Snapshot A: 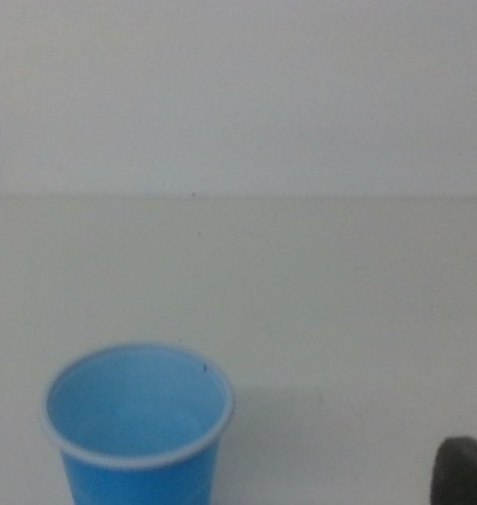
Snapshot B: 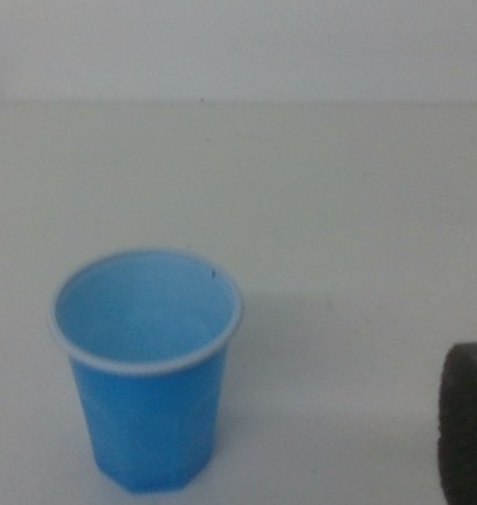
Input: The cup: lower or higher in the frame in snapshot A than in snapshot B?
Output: lower
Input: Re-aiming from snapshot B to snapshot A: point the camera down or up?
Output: up
